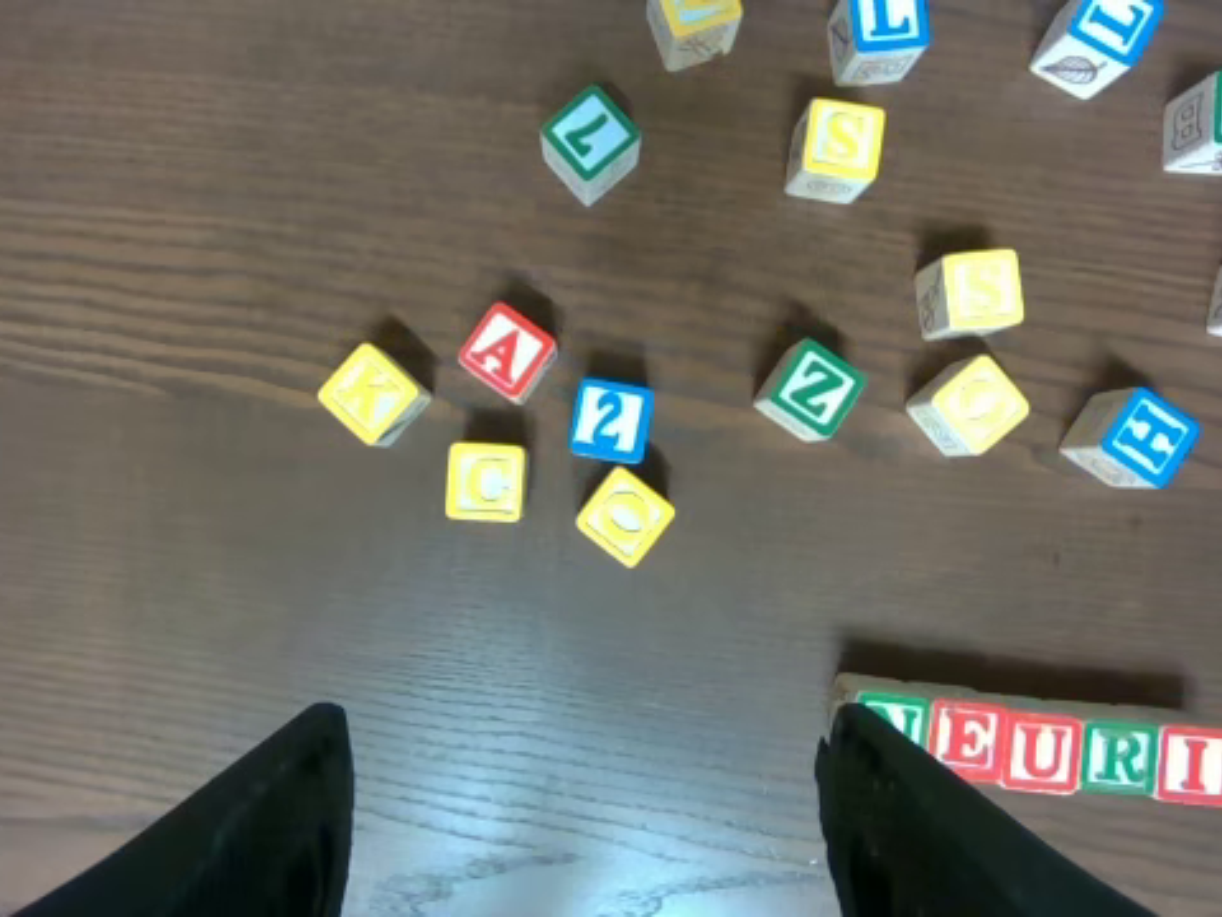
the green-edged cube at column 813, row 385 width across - 1.3 inches.
